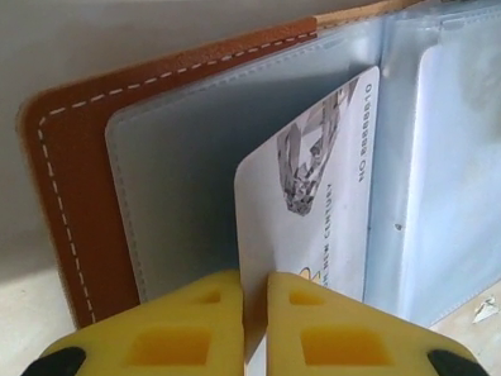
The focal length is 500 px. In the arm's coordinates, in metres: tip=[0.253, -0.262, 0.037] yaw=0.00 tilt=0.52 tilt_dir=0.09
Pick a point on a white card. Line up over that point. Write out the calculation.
White card: at (311, 175)
Where the gripper would land: (216, 246)
Error right in the image ≈ 0.018 m
Error up in the image ≈ 0.017 m
Image right, in the arm's axes = (cos(yaw), sin(yaw)) = (cos(0.00), sin(0.00)) = (1.000, 0.000)
Image up, in the arm's axes = (-sin(yaw), cos(yaw)) = (0.000, 1.000)
Move = error right * image right + error up * image up = 0.018 * (1.000, 0.000) + 0.017 * (0.000, 1.000) = (0.018, 0.017) m
New position = tip + move = (0.253, -0.262) + (0.018, 0.017) = (0.271, -0.245) m
Length of the move = sqrt(0.018^2 + 0.017^2) = 0.025 m
Lined up already (within 0.02 m)? 0.025 >= 0.02, so no
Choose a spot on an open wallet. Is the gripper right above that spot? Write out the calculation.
Open wallet: at (65, 188)
Where the gripper would land: (216, 246)
Error right in the image ≈ -0.027 m
Error up in the image ≈ 0.021 m
Image right, in the arm's axes = (cos(yaw), sin(yaw)) = (cos(0.00), sin(0.00)) = (1.000, 0.000)
Image up, in the arm's axes = (-sin(yaw), cos(yaw)) = (0.000, 1.000)
Move = error right * image right + error up * image up = -0.027 * (1.000, 0.000) + 0.021 * (0.000, 1.000) = (-0.027, 0.021) m
New position = tip + move = (0.253, -0.262) + (-0.027, 0.021) = (0.226, -0.241) m
Length of the move = sqrt((-0.027)^2 + 0.021^2) = 0.034 m
Lined up (within 0.02 m)? 0.034 >= 0.02, so no
